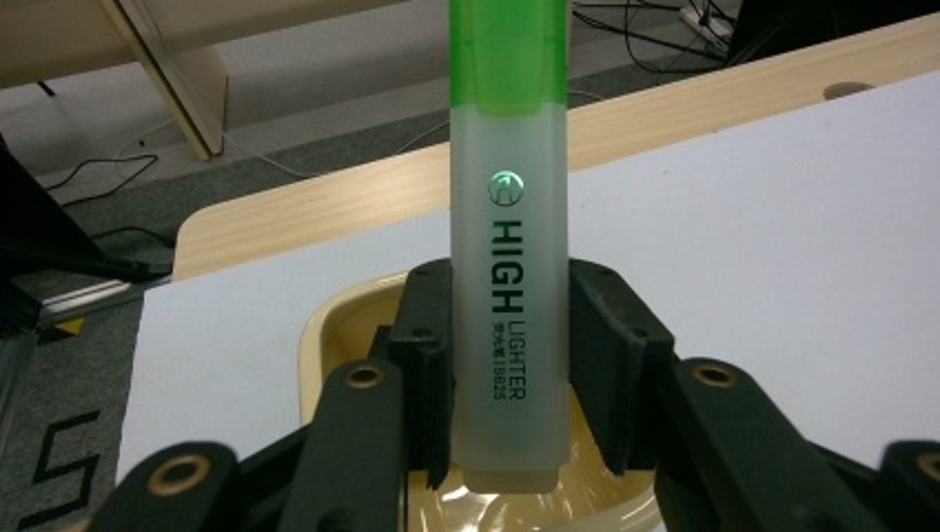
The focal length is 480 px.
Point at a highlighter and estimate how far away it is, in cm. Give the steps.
Pixel: (506, 32)
Opposite edges: (453, 246), (566, 245)
Size in pixels = √((566 - 453)² + (246 - 245)²) = 113 px
Actual size ≈ 2.2 cm
Distance from the camera = focal length · actual size / size in pixels = 480 · 2.2 / 113 = 9.3 cm
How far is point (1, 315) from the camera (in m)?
1.071
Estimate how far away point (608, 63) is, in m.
1.624
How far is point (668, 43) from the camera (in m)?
1.662
